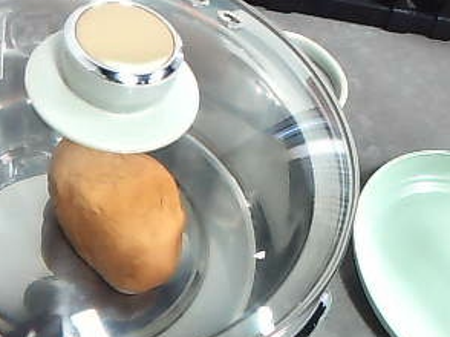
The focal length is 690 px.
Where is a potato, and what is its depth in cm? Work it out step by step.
Location: (118, 201)
Opposite edges: (56, 209), (181, 232)
Size in pixels = √((181 - 56)² + (232 - 209)²) = 127 px
True size ≈ 6.6 cm
Depth = focal length · true size / size in pixels = 690 · 6.6 / 127 = 35.9 cm
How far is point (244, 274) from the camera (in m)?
0.40
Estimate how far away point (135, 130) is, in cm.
27.6
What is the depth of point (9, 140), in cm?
39.7
